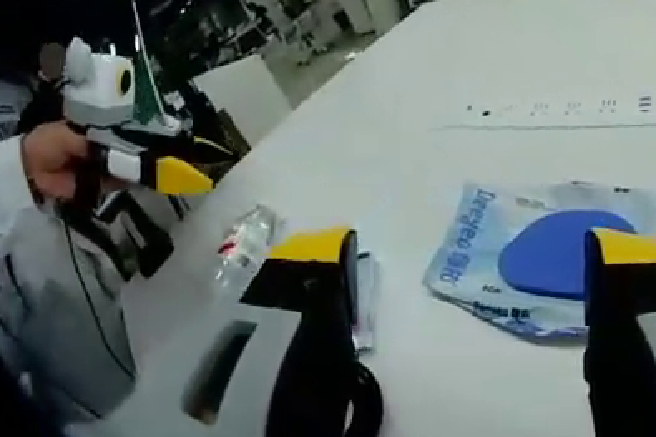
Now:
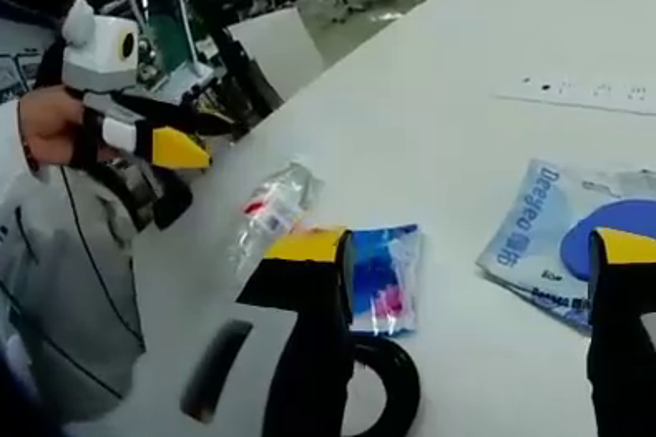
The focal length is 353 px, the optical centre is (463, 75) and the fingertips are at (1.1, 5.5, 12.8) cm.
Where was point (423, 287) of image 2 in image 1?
[378, 308]
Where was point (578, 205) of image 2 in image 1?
[514, 221]
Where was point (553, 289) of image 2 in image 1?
[493, 301]
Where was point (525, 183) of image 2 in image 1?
[462, 205]
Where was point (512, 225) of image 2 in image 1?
[452, 245]
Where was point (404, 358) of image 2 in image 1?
[367, 374]
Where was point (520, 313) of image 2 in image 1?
[465, 325]
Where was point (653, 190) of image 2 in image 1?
[586, 200]
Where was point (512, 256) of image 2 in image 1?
[454, 274]
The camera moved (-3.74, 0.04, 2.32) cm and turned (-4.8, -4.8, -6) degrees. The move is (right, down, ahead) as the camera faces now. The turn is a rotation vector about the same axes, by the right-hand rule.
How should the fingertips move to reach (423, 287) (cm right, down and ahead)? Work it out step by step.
Match in image 1: (378, 308)
Lens distortion: too large to triangulate
Estimated depth: about 23.9 cm
Right of the camera: about -3.2 cm
Down from the camera: about 16.6 cm
From the fingertips = (right, down, depth) - fingertips = (-3.2, 16.6, 23.9) - (1.1, 5.5, 12.8) = (-4.3, 11.1, 11.1) cm
Between the fingers? no
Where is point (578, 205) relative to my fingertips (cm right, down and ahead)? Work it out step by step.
Match in image 1: (514, 221)
Lens distortion: too large to triangulate
Estimated depth: about 24.9 cm
Right of the camera: about 8.9 cm
Down from the camera: about 10.0 cm
From the fingertips = (right, down, depth) - fingertips = (8.9, 10.0, 24.9) - (1.1, 5.5, 12.8) = (7.8, 4.5, 12.1) cm
Between the fingers? no
